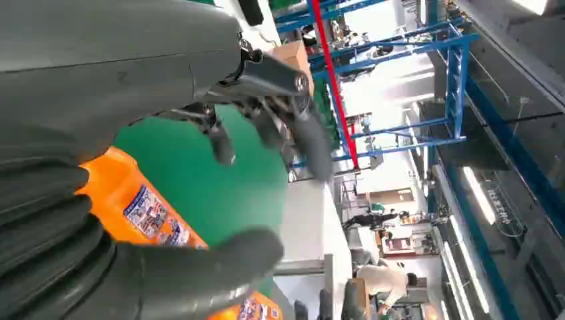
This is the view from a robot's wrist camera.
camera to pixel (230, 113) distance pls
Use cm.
~75 centimeters.
